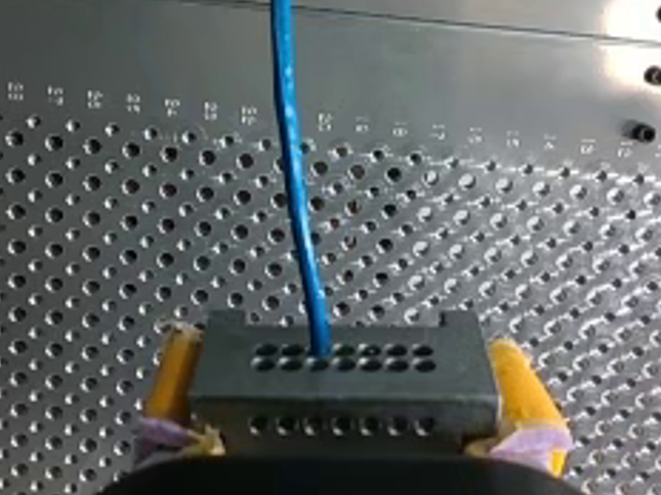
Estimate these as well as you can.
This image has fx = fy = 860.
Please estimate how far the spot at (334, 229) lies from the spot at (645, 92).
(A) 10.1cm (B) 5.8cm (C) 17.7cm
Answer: C
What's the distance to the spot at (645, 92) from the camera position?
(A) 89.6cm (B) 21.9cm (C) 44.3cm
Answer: C
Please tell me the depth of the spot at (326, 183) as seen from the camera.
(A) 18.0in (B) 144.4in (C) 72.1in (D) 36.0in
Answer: A
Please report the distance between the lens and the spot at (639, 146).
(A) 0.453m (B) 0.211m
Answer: A
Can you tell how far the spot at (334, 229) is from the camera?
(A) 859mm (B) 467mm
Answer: B
